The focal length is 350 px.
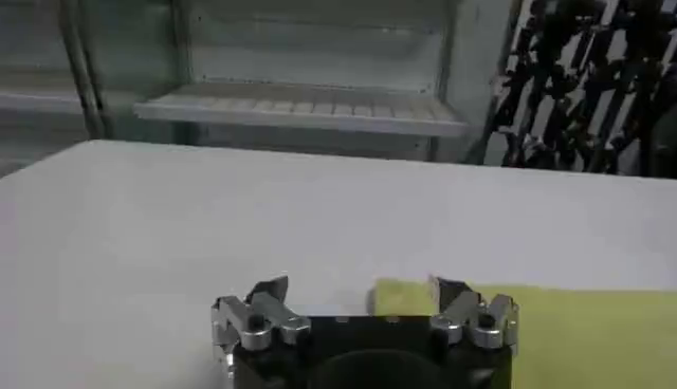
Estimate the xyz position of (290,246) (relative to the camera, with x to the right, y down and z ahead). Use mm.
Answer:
(-44, 42, 311)

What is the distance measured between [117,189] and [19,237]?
0.328ft

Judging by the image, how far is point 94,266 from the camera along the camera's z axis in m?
0.27

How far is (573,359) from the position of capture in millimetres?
217

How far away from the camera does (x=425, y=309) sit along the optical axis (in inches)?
9.90

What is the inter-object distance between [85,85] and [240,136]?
560 mm

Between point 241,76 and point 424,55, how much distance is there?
0.66 m

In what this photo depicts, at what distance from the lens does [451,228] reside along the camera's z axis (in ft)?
1.16

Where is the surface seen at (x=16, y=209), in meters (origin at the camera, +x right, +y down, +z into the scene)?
(-0.314, 0.010, 0.337)

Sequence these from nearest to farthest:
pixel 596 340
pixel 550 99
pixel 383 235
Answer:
pixel 596 340
pixel 383 235
pixel 550 99

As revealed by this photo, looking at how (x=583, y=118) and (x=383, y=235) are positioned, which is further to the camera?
(x=583, y=118)

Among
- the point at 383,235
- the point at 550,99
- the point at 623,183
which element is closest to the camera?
the point at 383,235

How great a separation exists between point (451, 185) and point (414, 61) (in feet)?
3.05

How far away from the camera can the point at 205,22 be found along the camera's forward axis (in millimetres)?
1185

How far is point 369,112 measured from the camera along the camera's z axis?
1002 millimetres

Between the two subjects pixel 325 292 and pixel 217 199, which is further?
pixel 217 199

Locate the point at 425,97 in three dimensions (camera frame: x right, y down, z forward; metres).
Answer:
(0.295, -0.348, 1.195)

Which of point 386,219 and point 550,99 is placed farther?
point 550,99

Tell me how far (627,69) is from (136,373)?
4.475ft

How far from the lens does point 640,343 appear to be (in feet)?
0.76

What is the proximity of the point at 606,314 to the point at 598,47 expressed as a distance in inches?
40.73

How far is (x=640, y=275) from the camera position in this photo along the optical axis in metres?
0.30

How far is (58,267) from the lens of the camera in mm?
268
